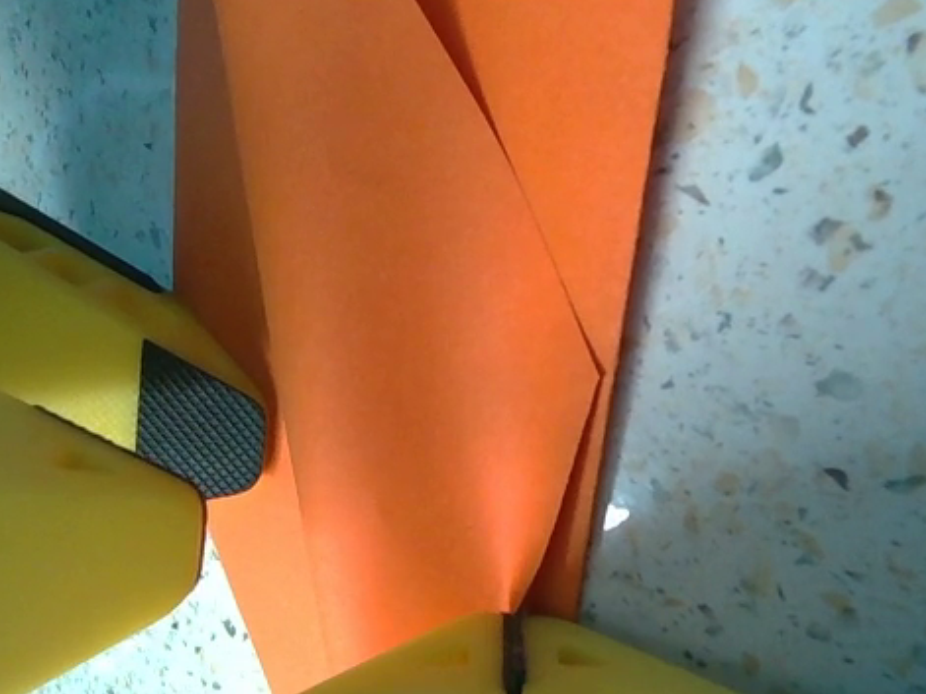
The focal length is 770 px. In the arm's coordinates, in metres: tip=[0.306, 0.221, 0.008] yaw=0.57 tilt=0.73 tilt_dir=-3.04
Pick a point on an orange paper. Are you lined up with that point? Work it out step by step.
Orange paper: pixel (421, 69)
Where the gripper would land, going straight down: (531, 648)
Gap right in the picture ~ -0.012 m
Gap up in the picture ~ 0.069 m
Picture right, in the arm's axes = (cos(yaw), sin(yaw)) = (cos(0.57), sin(0.57)) = (0.842, 0.540)
Picture up, in the arm's axes = (-sin(yaw), cos(yaw)) = (-0.540, 0.842)
Move = gap right * picture right + gap up * picture up = -0.012 * (0.842, 0.540) + 0.069 * (-0.540, 0.842) = (-0.047, 0.052) m
Goal = tip + move = (0.306, 0.221) + (-0.047, 0.052) = (0.259, 0.273) m
Length of the move = sqrt((-0.047)**2 + 0.052**2) = 0.070 m
Lined up (within 0.02 m)? 0.070 >= 0.02, so no
